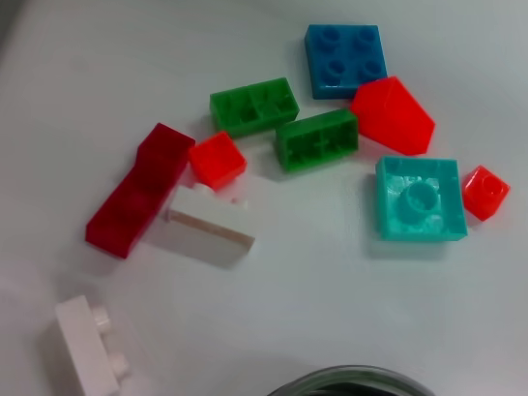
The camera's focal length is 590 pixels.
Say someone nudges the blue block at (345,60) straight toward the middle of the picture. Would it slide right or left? left
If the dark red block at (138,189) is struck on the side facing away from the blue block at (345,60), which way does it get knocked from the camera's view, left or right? right
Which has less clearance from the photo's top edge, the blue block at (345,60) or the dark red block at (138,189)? the blue block
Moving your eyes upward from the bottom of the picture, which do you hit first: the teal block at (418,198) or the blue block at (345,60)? the teal block
